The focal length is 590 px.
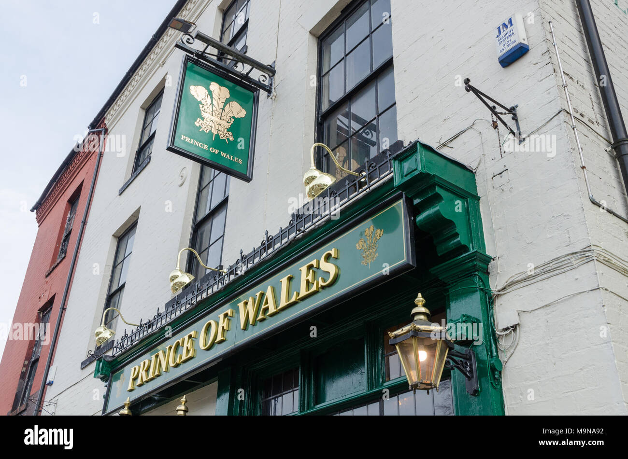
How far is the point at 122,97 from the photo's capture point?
17.0 metres

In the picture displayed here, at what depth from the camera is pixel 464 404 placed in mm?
4605

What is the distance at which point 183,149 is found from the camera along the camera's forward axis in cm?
794

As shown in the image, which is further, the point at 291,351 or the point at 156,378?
the point at 156,378

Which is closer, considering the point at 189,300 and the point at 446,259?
the point at 446,259

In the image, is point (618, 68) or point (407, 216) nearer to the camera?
point (407, 216)

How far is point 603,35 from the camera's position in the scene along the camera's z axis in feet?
21.0

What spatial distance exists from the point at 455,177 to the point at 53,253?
51.9 ft

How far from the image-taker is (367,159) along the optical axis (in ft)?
23.9

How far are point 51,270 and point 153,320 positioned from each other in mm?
9981

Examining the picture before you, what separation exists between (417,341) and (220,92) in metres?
5.77

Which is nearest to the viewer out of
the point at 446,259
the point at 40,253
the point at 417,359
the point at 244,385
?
the point at 417,359

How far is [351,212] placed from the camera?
5.72m

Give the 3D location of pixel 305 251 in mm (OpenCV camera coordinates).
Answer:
(-88, 232, 6117)

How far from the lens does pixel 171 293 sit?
1002 centimetres

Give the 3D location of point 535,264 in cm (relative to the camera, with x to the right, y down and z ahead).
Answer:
(176, 28, 465)

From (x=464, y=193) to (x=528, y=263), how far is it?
852 millimetres

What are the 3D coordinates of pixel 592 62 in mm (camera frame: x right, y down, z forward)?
(2706, -1617, 5688)

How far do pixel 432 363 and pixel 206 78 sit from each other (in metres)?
6.02

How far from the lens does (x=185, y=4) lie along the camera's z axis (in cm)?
1448

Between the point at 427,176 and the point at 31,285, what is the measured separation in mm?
17623

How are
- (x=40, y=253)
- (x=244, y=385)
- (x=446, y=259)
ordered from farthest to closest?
(x=40, y=253) → (x=244, y=385) → (x=446, y=259)
